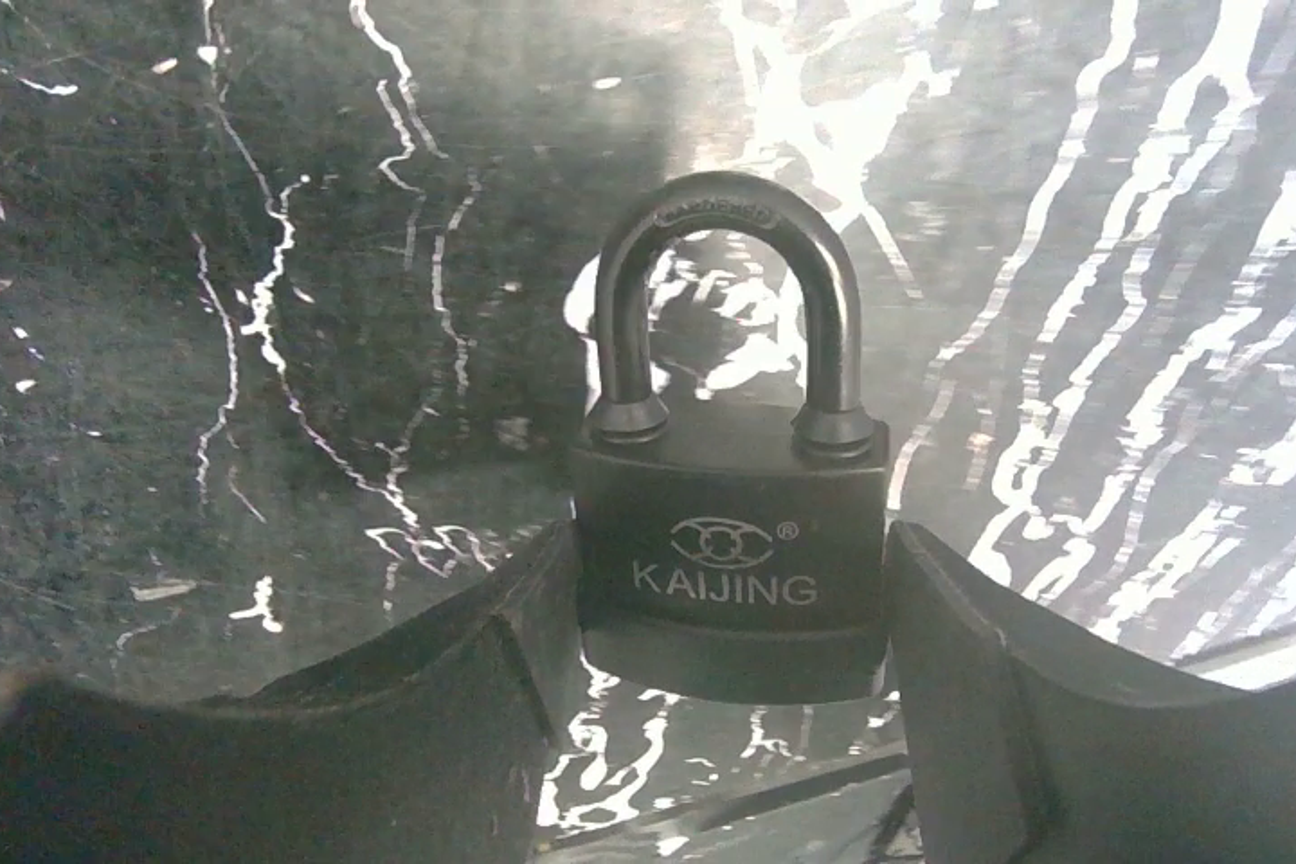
Q: For the black padlock located at (731,521) to reach the shackle located at (710,198), which vertical direction in the image does it need to move?
A: up
Q: Is the width of the black padlock located at (731,521) larger than 3 centimeters?
A: yep
